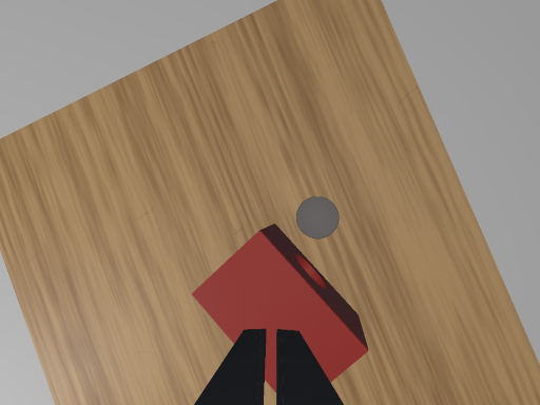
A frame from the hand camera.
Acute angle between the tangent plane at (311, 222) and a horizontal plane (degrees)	0
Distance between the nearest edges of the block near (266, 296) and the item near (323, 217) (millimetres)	8
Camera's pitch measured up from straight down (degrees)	9
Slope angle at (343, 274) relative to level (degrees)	0
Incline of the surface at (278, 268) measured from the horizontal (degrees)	0
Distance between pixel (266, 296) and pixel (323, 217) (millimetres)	59
